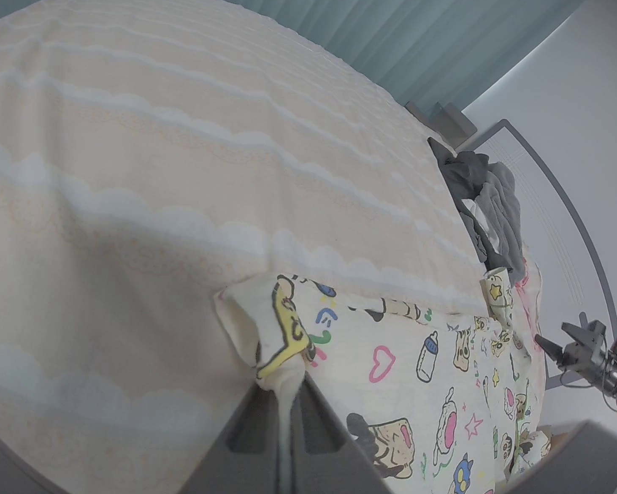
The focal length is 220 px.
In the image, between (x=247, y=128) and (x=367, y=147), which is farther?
(x=367, y=147)

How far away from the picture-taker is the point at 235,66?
194mm

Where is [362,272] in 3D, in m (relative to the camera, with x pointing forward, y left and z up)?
(0.137, -0.034, -0.016)

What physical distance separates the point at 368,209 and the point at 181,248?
148 millimetres

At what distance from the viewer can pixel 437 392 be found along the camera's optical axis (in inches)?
5.16

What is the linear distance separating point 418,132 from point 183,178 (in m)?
0.796

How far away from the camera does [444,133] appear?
134.0cm

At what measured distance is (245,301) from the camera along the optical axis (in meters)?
0.078

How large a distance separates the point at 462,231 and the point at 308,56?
512 millimetres

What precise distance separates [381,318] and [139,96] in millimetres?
207

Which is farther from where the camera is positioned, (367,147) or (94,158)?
(367,147)

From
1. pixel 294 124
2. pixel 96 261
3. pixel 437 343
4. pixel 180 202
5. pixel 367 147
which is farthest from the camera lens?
pixel 367 147

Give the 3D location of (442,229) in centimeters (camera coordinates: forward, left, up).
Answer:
(29.2, -19.4, 2.7)

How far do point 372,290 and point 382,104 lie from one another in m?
0.655

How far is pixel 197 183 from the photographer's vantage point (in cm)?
9.8

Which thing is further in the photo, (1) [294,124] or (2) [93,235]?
(1) [294,124]

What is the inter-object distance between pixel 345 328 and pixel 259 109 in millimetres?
181

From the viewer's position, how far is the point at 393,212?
20.8 cm

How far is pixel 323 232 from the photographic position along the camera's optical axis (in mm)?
135

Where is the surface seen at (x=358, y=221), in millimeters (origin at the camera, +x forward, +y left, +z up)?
(164, -38, 19)

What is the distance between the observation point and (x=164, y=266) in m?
0.072

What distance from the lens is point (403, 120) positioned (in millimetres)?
618

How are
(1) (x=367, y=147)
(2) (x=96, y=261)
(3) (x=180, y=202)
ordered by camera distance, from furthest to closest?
1. (1) (x=367, y=147)
2. (3) (x=180, y=202)
3. (2) (x=96, y=261)
